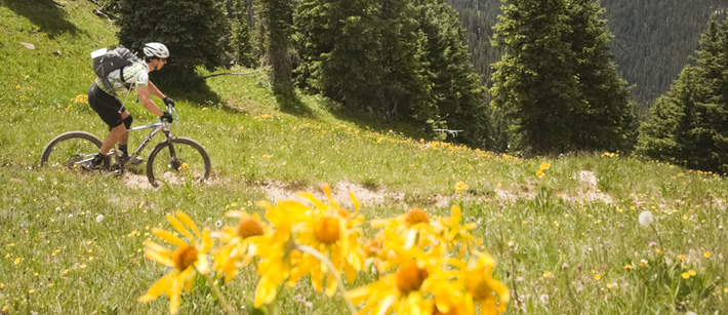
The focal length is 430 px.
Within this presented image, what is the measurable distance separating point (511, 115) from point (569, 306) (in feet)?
88.8

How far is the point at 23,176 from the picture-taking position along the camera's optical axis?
7895mm

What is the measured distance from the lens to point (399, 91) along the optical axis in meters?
28.5

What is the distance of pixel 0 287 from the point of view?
10.4 feet

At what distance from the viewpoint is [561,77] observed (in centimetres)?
2516

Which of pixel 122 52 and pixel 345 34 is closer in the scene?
pixel 122 52

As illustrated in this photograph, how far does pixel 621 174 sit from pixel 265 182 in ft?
27.5

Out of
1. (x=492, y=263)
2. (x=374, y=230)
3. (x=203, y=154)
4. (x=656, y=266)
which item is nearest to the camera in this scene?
(x=492, y=263)

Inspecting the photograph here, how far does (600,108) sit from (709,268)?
95.1 ft

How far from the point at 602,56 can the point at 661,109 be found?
55.7ft

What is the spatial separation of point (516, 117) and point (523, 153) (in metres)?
2.66

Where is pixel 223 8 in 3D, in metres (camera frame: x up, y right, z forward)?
(8.06, -7.65, 23.52)

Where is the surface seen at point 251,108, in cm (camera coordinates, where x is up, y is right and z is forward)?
(267, -608, 2348)

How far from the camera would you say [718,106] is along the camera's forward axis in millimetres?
31922

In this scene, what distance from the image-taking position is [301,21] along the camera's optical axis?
2961 centimetres

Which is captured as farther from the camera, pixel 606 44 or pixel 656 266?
pixel 606 44

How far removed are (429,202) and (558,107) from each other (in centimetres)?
1999

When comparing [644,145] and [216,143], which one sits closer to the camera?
[216,143]

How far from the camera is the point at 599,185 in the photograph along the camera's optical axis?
363 inches

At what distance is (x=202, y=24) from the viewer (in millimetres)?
21234

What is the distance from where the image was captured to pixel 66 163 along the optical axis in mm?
9078

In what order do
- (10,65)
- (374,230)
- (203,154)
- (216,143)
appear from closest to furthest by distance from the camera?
(374,230)
(203,154)
(216,143)
(10,65)

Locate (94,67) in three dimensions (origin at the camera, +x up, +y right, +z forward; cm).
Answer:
(160, -478, 770)
